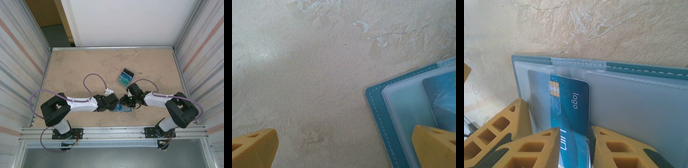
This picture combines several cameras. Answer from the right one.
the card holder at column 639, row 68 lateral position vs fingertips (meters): right 0.030
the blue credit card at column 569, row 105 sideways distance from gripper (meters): left 0.005
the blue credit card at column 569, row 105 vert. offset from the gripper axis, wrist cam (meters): up 0.014
